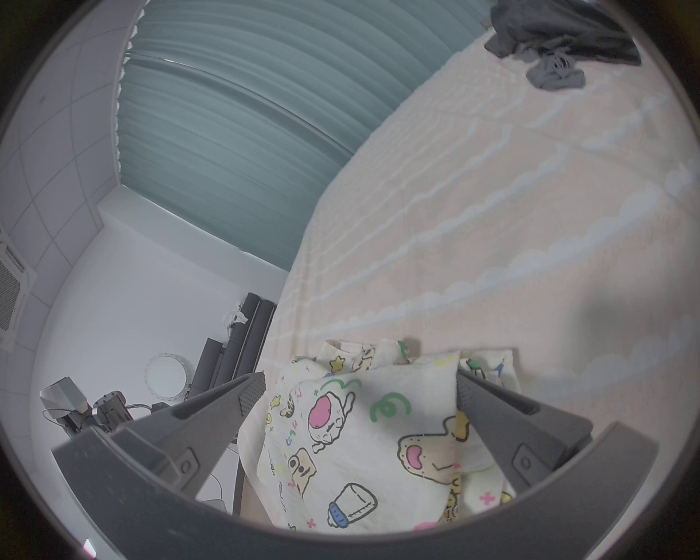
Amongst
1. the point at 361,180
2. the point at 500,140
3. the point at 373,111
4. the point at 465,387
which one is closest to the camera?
the point at 465,387

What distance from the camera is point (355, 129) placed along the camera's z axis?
3.500 feet

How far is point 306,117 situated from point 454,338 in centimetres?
149.3

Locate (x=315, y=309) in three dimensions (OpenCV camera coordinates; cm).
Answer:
(-6.6, 5.7, 37.2)

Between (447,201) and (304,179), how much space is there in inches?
59.12

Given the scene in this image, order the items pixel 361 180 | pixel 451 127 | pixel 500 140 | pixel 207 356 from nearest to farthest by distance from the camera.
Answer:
1. pixel 500 140
2. pixel 451 127
3. pixel 361 180
4. pixel 207 356

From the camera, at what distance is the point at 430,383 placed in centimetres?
8.3

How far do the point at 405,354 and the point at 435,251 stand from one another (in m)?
0.105

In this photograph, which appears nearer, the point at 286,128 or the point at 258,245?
the point at 286,128

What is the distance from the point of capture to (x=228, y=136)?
108.9 cm

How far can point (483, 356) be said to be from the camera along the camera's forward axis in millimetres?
99

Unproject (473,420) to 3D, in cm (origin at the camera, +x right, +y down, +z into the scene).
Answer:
(5.3, 6.0, 6.1)

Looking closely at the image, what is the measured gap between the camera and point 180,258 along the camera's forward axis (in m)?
1.669

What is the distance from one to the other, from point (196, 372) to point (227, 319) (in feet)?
2.137

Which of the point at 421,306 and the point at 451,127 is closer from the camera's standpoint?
the point at 421,306

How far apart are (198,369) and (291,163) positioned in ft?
6.676

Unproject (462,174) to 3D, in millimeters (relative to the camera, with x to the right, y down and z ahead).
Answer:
(134, -125, 185)

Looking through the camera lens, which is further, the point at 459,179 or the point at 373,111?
the point at 373,111

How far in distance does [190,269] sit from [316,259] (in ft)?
6.730

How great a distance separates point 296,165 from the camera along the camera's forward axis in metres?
1.312

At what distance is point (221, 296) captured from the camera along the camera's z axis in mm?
1890

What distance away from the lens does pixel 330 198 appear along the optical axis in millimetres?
880

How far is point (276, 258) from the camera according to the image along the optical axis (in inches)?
88.08
